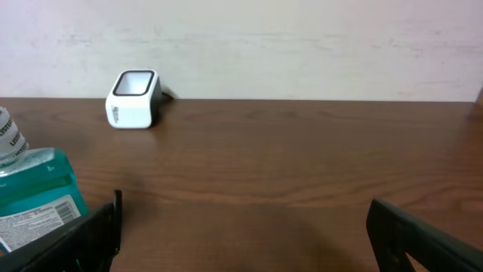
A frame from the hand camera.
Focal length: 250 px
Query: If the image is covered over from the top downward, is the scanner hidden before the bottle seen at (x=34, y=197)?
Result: yes
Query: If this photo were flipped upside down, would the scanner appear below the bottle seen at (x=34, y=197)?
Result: yes
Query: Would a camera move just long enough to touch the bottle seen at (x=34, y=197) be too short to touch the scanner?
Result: yes
